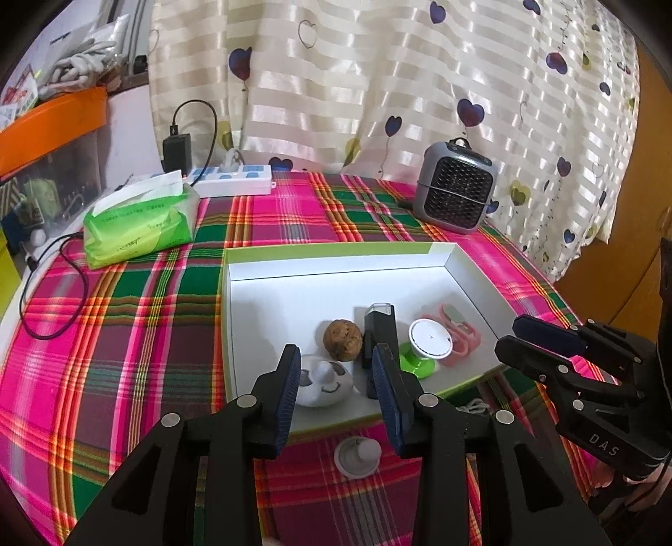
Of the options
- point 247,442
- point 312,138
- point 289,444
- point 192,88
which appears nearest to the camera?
point 247,442

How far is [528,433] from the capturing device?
2.06 inches

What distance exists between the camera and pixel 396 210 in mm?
394

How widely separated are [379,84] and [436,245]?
0.32 m

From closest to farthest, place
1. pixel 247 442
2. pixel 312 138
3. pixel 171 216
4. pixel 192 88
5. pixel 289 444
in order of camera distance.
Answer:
pixel 247 442 < pixel 289 444 < pixel 171 216 < pixel 192 88 < pixel 312 138

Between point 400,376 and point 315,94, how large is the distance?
0.44m

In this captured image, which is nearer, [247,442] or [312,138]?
[247,442]

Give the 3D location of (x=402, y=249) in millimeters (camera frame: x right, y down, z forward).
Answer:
(66, -36, 250)

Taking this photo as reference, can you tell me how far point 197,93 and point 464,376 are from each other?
51.7 cm

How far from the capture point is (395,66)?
12.29 inches

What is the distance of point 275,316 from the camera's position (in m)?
0.20

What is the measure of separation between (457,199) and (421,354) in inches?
11.03

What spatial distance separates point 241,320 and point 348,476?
0.13m

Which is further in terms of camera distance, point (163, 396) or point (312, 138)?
point (312, 138)

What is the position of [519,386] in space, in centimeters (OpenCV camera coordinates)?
(16.7, 9.2, 17.9)

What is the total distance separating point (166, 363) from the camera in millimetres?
148

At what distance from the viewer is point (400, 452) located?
6.5 cm

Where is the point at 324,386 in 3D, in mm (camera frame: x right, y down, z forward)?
(-6, 57, 137)

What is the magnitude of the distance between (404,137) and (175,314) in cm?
48.0

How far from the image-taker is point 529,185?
0.53 metres

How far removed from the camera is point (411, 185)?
522 millimetres

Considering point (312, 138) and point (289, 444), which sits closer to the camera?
point (289, 444)

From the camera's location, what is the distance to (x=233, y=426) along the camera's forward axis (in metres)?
0.06
